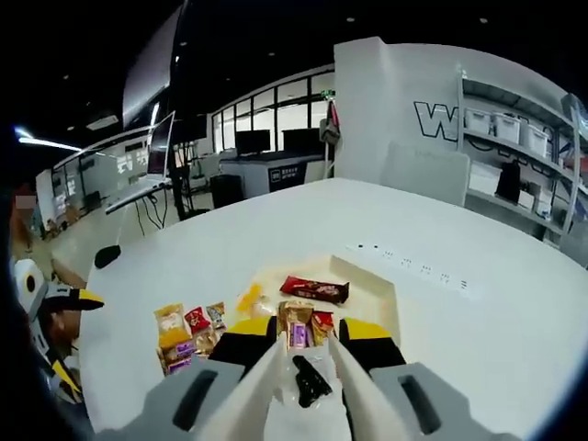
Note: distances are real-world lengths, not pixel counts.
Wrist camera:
Q: Kindly provide the distance between pixel (445,198) and pixel (287,271). Reply in plain English.
A: Looks like 0.827 m.
Q: Guess how far pixel (158,346) is from the lens. Reply in plain English.
A: It's roughly 0.164 m from the lens.
Q: If I'm looking through this camera, how far away is pixel (278,257)? Reply in plain English.
A: 0.364 m, roughly.
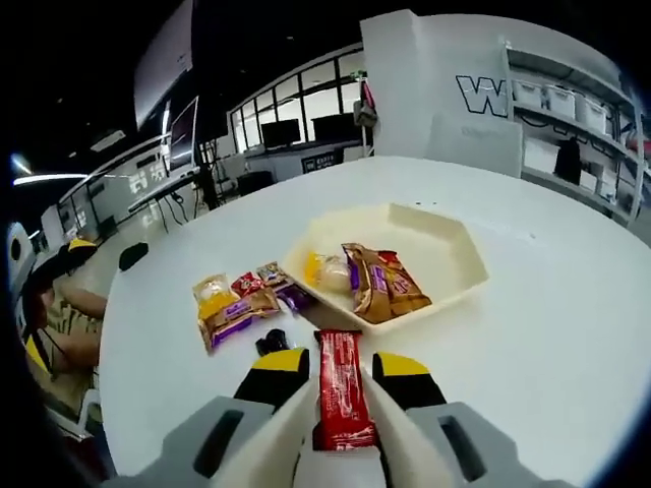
Q: Kindly provide the distance between pixel (160,249) and pixel (326,241). Reply in plain English.
A: Looks like 0.410 m.
Q: Guess how far pixel (268,312) is from the lens. Reply in plain English.
A: It's roughly 0.184 m from the lens.
Q: If I'm looking through this camera, how far away is pixel (407,129)? Reply in plain English.
A: 2.096 m, roughly.
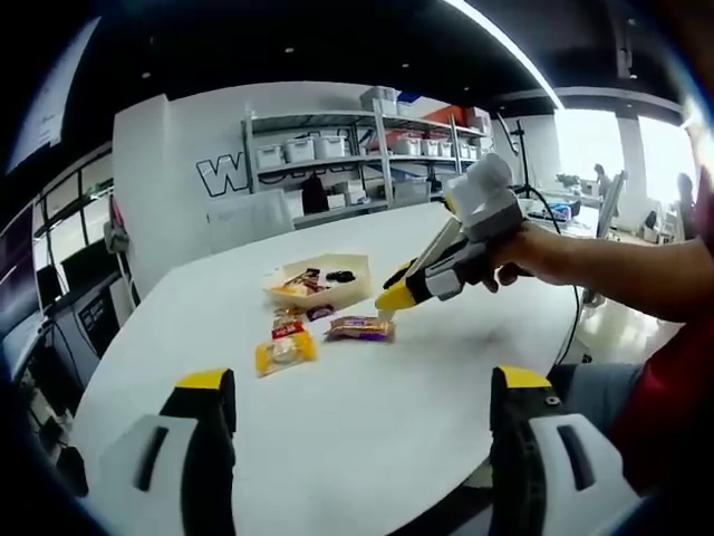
Q: Kindly provide the distance between pixel (391,222) and pixel (543,271). Reply in plain English.
A: Looks like 0.853 m.
Q: Guess how far pixel (543,271) is from the lens. Reply in plain English.
A: It's roughly 0.185 m from the lens.
Q: If I'm looking through this camera, how far away is pixel (391,222)? Reply in plain English.
A: 1.012 m, roughly.
